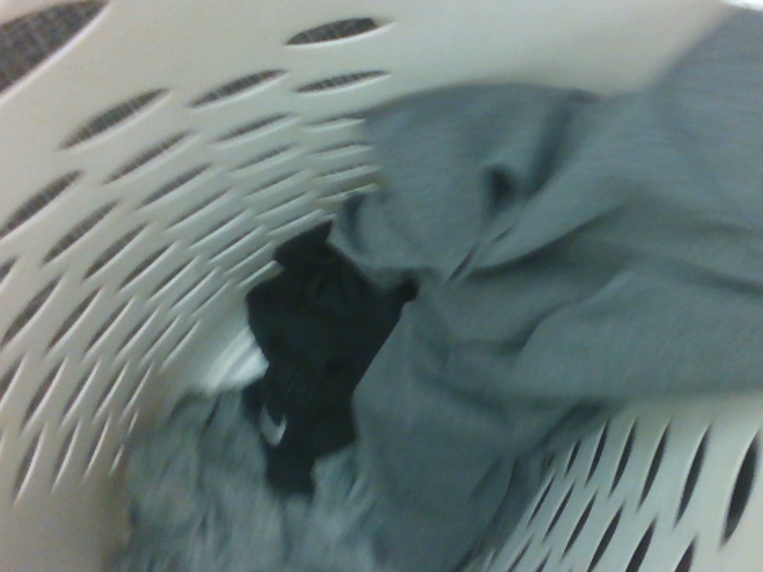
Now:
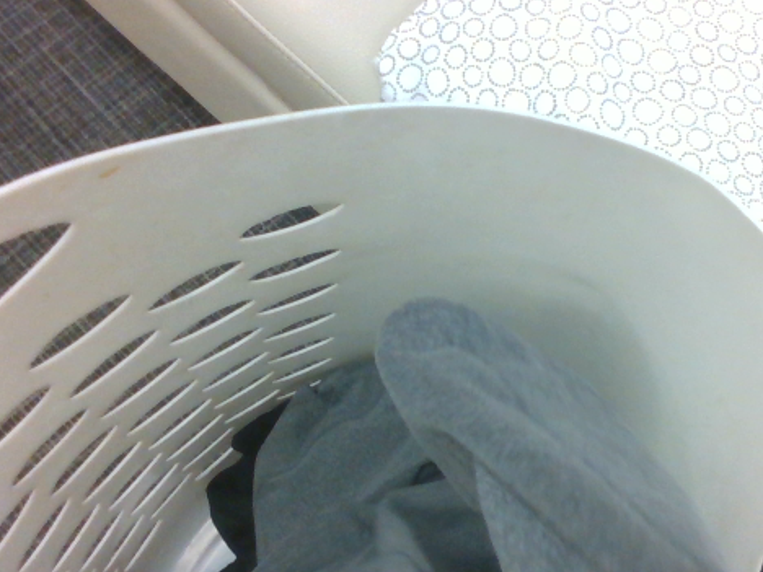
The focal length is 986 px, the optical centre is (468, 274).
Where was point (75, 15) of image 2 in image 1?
out of view
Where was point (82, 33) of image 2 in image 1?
out of view
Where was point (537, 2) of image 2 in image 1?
out of view
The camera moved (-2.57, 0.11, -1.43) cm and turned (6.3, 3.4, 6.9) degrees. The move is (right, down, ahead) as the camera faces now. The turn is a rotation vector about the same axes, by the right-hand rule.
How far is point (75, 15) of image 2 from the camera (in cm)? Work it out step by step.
Same point in image 1: out of view, so can't triangulate
Depth ≈ 119.0 cm
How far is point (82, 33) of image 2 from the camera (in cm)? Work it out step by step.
Same point in image 1: out of view, so can't triangulate
Depth ≈ 118.7 cm
